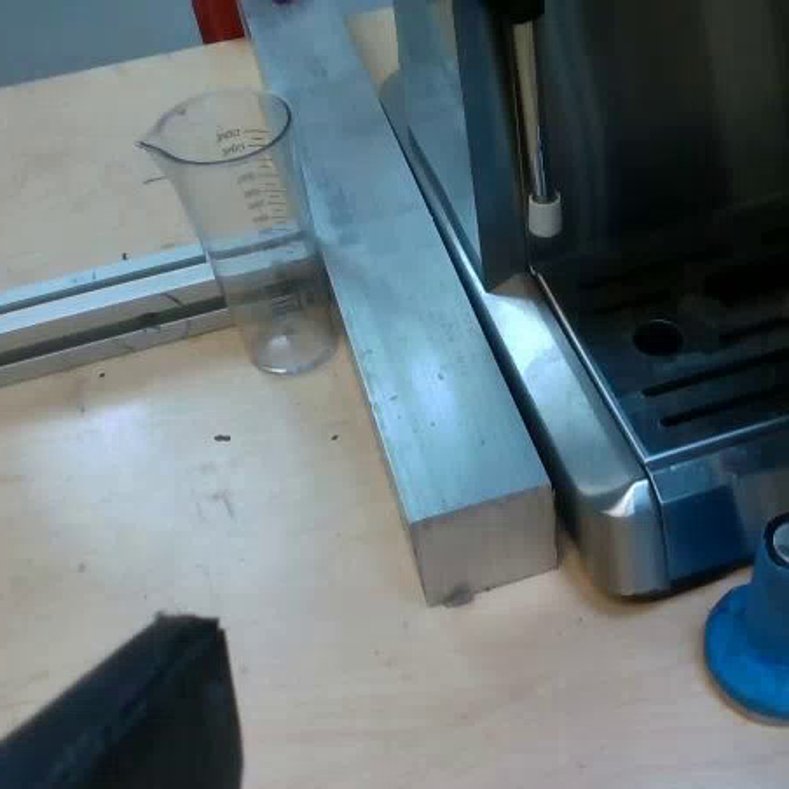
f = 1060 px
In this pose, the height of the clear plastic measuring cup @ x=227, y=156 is 4 inches.
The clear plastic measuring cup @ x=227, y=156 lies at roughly 17 inches from the camera.
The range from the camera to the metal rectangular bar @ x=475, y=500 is 14 inches.
